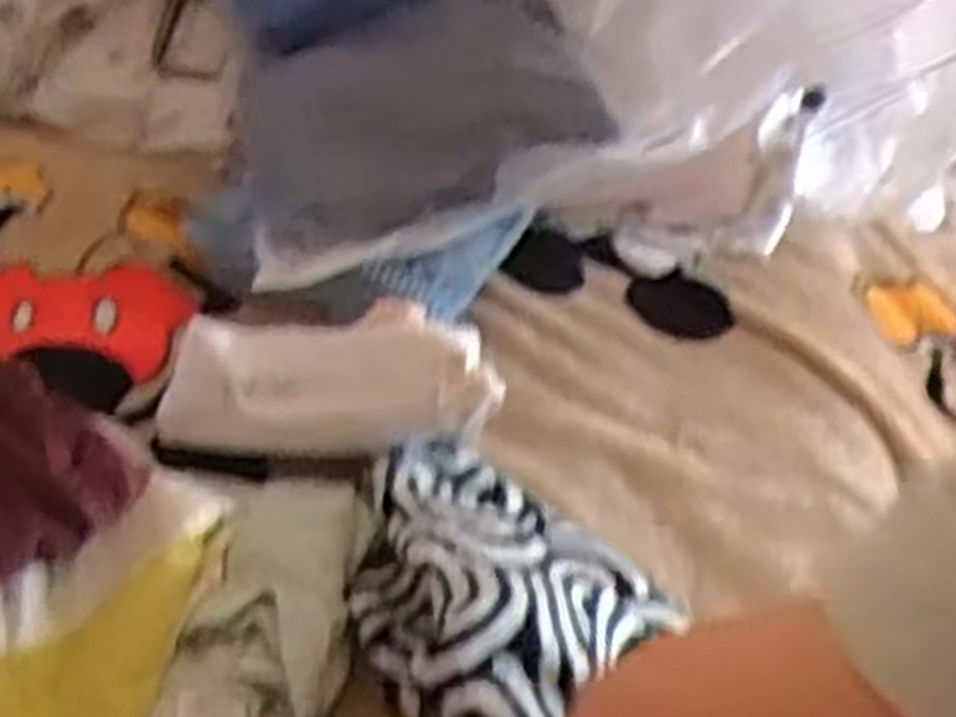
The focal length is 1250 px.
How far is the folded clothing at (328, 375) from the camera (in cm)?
61.8
